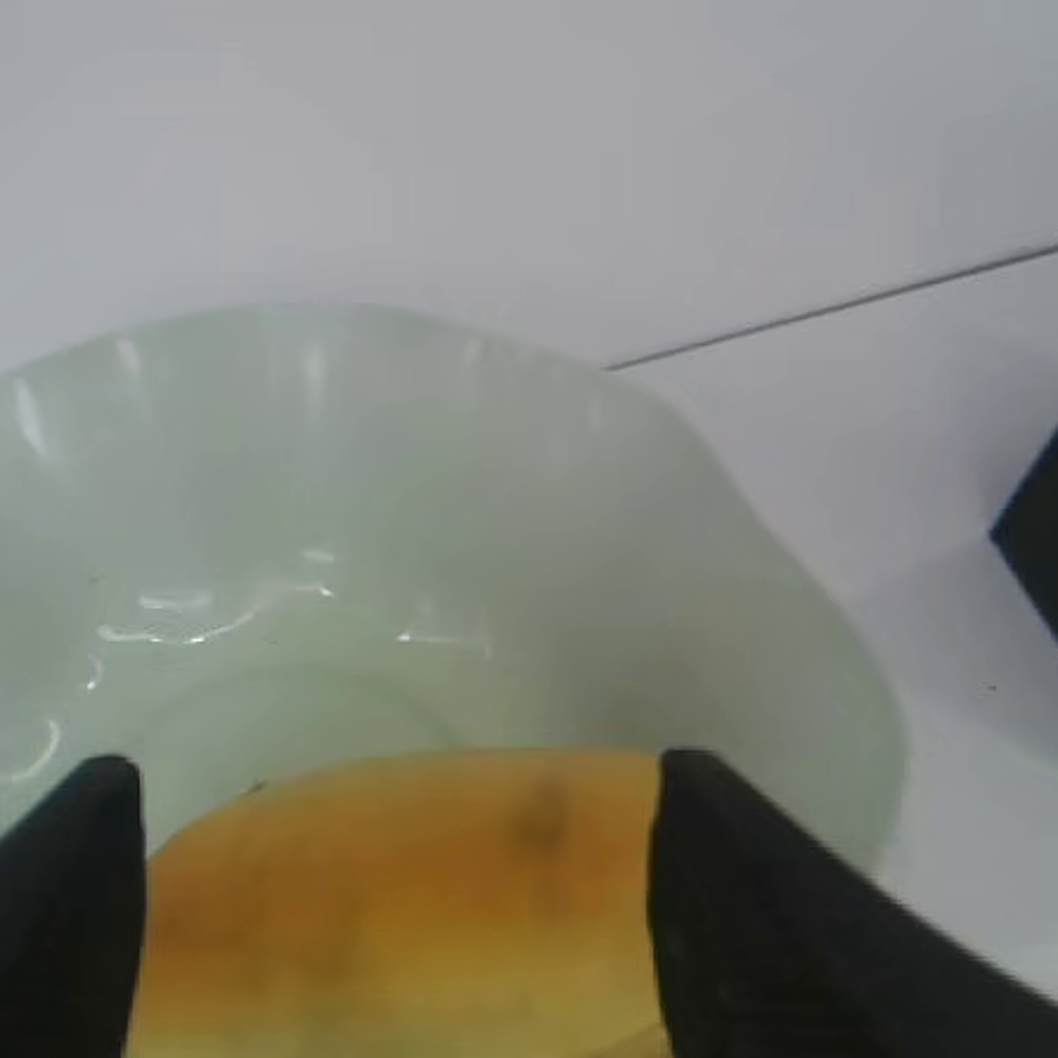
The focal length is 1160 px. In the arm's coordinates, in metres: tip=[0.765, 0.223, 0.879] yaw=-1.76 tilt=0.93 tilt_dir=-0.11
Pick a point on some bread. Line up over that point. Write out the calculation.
Bread: at (396, 950)
Spot straight below the gripper: (428, 950)
Offset right in the image ~ -0.004 m
Offset up in the image ~ 0.001 m
Image right, in the arm's axes = (cos(yaw), sin(yaw)) = (cos(-1.76), sin(-1.76)) = (-0.188, -0.982)
Image up, in the arm's axes = (-sin(yaw), cos(yaw)) = (0.982, -0.188)
Move = offset right * image right + offset up * image up = -0.004 * (-0.188, -0.982) + 0.001 * (0.982, -0.188) = (0.002, 0.004) m
New position = tip + move = (0.765, 0.223) + (0.002, 0.004) = (0.767, 0.227) m
Distance to move = sqrt(0.002**2 + 0.004**2) = 0.004 m
Already lined up (within 0.02 m)? 0.004 < 0.02, so yes
